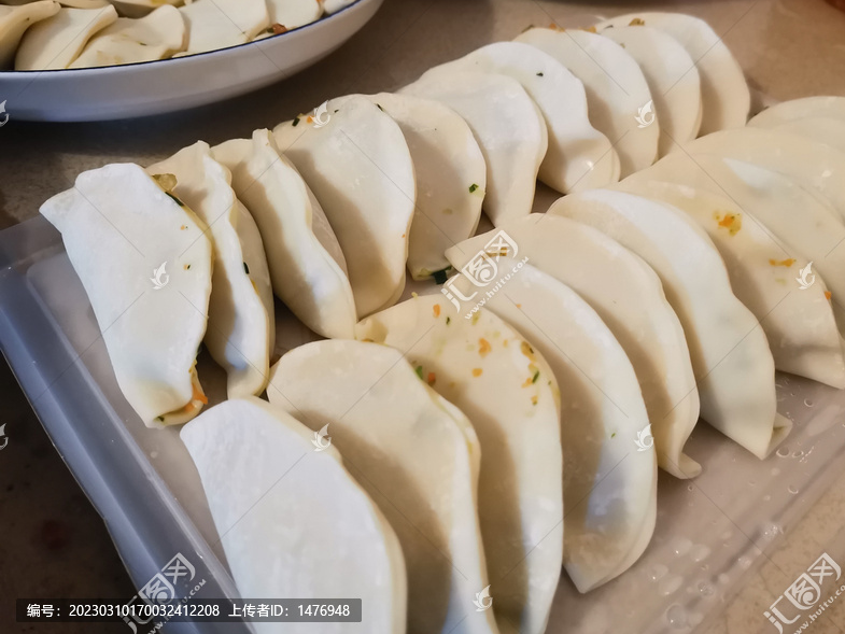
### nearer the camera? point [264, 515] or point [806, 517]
point [264, 515]

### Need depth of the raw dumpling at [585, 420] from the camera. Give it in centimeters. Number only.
22

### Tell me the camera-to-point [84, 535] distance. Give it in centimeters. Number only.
22

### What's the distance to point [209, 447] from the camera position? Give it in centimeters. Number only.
21

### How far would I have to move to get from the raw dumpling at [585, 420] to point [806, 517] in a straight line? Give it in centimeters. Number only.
6

